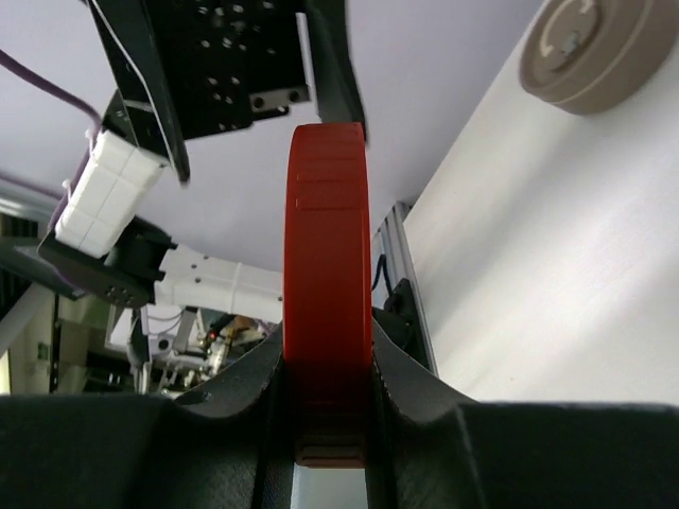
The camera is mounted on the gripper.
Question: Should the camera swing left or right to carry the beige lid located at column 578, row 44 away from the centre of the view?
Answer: Left

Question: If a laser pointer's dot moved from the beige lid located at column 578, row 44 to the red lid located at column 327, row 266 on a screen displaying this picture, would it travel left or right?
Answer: Left

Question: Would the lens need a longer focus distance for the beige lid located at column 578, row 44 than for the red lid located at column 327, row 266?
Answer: Yes

